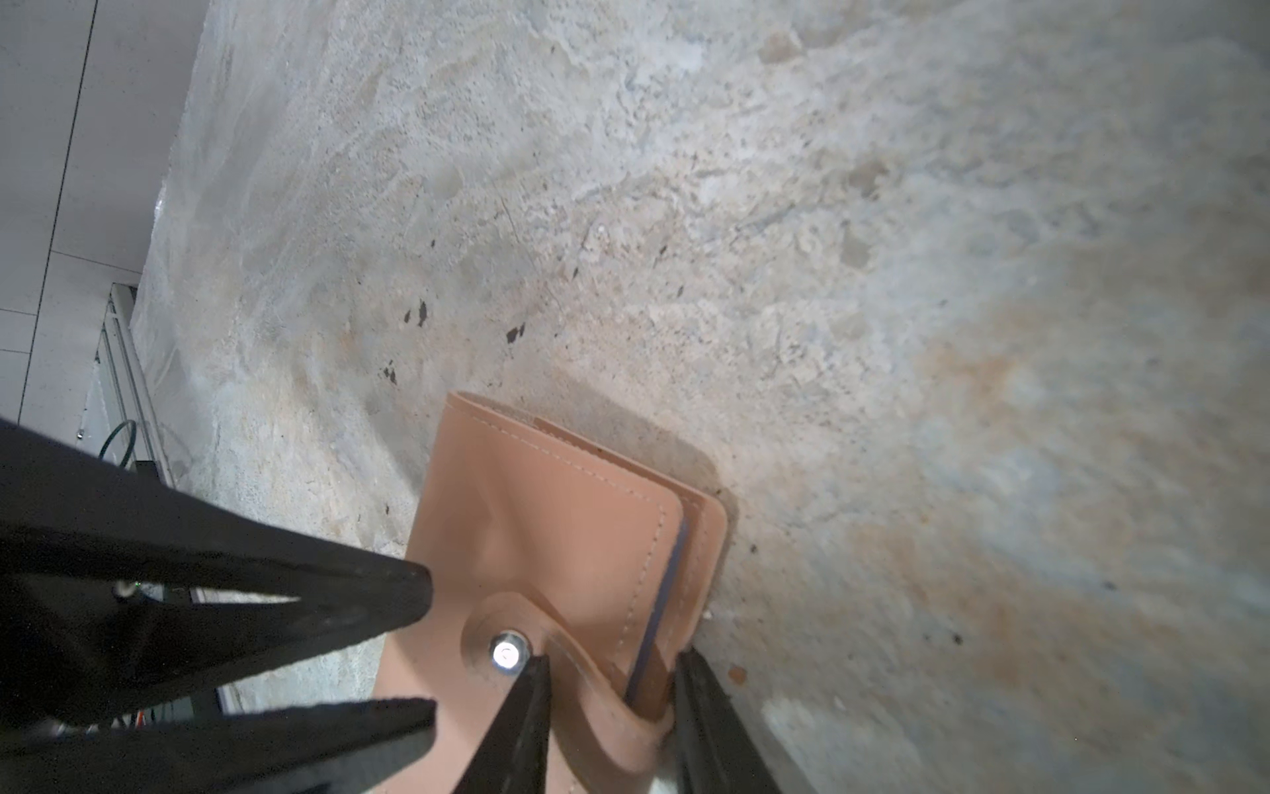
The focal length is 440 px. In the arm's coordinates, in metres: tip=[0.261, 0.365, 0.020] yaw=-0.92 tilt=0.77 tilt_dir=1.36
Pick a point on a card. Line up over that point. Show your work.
Card: pixel (661, 599)
Going straight down, the gripper lands at: (615, 678)
Gap right in the image ≈ 0.009 m
Gap up in the image ≈ 0.016 m
Image right, in the arm's axes = (cos(yaw), sin(yaw)) = (cos(-0.92), sin(-0.92)) = (0.606, -0.796)
Image up, in the arm's axes = (-sin(yaw), cos(yaw)) = (0.796, 0.606)
Move = gap right × image right + gap up × image up = 0.009 × (0.606, -0.796) + 0.016 × (0.796, 0.606) = (0.018, 0.003) m
Target = tip + move = (0.261, 0.365) + (0.018, 0.003) = (0.279, 0.368) m
Distance to move = √(0.018² + 0.003²) = 0.018 m
Lined up to begin with (within 0.02 m)? 0.018 < 0.02, so yes
